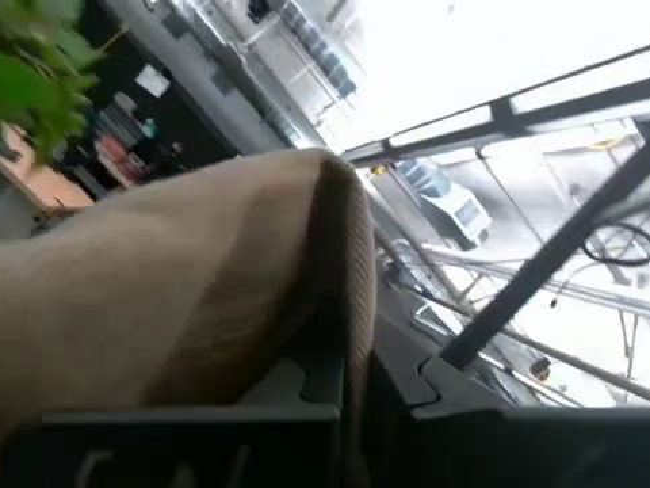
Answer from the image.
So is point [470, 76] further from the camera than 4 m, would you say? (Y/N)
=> N.
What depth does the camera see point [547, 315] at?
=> 3.91 m.
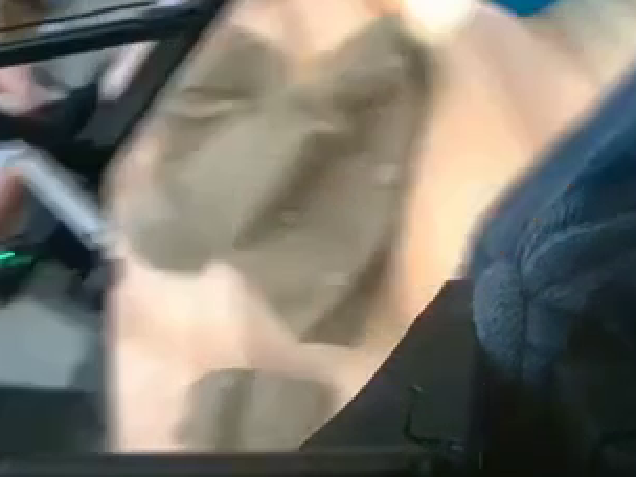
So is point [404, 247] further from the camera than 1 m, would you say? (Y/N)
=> N.
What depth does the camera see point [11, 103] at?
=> 0.82 m.
